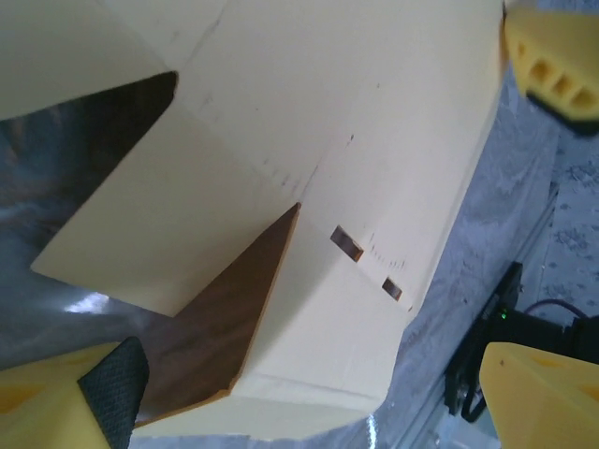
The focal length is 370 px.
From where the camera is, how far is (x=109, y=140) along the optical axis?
0.081 m

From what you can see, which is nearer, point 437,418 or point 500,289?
point 437,418

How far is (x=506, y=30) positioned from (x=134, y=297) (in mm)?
196

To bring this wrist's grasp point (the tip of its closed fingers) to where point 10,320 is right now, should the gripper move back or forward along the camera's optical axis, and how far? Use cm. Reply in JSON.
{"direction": "back", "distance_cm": 1.8}

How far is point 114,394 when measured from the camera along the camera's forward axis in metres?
0.081

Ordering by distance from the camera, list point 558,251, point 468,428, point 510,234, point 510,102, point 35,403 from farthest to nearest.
point 558,251 > point 468,428 > point 510,234 > point 510,102 > point 35,403

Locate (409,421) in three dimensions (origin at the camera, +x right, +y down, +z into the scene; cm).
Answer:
(8.2, 15.2, 28.2)

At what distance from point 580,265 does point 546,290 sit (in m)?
0.080

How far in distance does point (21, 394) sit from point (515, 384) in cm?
10.1

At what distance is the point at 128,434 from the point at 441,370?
0.292 m

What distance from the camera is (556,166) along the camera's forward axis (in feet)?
1.820

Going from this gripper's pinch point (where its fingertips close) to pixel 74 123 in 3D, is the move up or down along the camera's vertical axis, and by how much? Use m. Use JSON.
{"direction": "up", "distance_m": 0.056}

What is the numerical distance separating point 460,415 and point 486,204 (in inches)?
9.67

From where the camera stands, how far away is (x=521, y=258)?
0.473 m

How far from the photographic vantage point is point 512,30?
0.172m

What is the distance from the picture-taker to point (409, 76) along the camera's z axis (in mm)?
125

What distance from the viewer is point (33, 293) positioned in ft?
0.251

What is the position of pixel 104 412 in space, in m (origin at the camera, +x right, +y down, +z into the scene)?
(-0.042, 0.040, 0.077)

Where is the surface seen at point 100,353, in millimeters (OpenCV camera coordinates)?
(-46, 29, 82)

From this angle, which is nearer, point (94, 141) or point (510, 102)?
point (94, 141)

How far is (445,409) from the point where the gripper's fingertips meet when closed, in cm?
33.6

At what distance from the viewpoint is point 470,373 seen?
1.177 feet

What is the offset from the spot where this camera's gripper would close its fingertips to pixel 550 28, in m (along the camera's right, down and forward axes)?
(0.117, -0.129, 0.081)

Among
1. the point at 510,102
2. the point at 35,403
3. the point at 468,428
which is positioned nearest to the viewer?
the point at 35,403

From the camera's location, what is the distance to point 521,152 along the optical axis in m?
0.356

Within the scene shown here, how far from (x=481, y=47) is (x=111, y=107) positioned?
157 millimetres

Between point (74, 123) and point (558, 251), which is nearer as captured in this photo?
point (74, 123)
